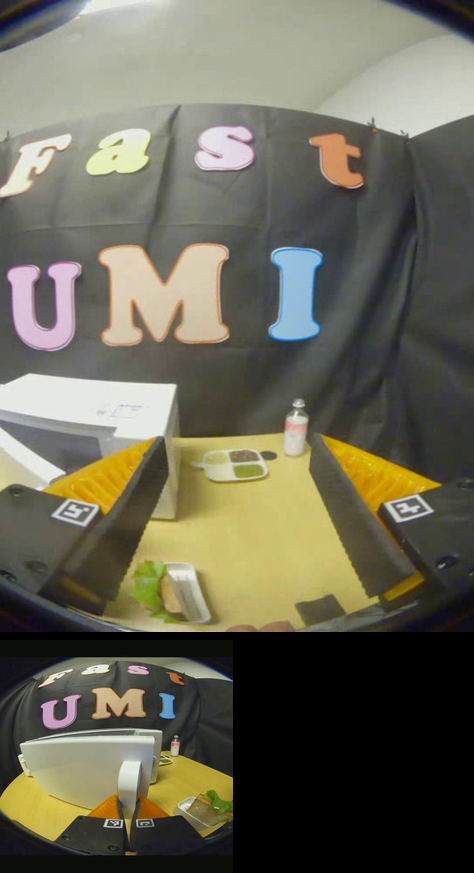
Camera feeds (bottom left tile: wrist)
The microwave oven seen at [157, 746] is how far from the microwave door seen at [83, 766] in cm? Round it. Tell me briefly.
They're about 23 cm apart.
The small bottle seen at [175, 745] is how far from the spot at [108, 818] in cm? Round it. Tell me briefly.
They're about 72 cm apart.
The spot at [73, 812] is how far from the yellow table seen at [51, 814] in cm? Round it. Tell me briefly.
They're about 8 cm apart.
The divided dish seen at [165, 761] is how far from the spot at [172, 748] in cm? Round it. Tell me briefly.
They're about 18 cm apart.
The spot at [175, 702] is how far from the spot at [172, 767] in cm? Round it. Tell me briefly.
They're about 63 cm apart.
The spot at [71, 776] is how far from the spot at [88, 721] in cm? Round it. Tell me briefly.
They're about 55 cm apart.
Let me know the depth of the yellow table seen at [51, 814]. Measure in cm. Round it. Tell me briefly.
22 cm.
